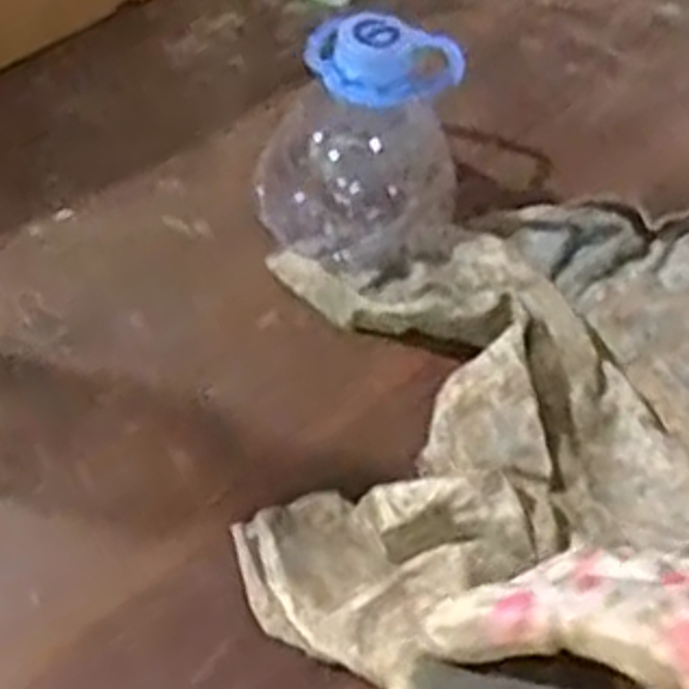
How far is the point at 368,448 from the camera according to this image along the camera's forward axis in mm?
537

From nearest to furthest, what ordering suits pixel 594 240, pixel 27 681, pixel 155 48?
pixel 27 681, pixel 594 240, pixel 155 48

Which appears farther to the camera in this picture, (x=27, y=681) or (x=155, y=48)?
(x=155, y=48)

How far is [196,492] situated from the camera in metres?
0.517

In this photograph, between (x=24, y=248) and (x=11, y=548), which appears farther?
(x=24, y=248)

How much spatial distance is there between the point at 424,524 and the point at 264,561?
61 mm

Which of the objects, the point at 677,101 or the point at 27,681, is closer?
the point at 27,681

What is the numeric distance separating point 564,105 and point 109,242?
239 millimetres

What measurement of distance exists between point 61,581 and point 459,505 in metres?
0.147

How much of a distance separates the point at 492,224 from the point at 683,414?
0.118 metres

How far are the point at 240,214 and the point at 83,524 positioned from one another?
16.8 cm

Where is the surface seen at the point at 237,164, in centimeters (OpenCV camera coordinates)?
(-4.8, -8.1, 62.2)

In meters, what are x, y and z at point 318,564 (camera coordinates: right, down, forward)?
(-0.010, 0.081, 0.500)

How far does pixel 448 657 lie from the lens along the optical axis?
364 mm

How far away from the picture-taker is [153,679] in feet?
1.554

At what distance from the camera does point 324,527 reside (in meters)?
0.510

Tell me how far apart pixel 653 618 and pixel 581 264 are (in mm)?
289

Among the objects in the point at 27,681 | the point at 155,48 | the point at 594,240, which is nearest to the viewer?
the point at 27,681

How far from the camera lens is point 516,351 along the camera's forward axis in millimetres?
531

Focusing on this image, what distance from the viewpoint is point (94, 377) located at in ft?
1.787

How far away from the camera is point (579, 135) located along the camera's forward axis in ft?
2.208

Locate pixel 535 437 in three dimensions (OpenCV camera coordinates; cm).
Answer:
(7.4, 3.6, 52.9)

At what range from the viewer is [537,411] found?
530 millimetres
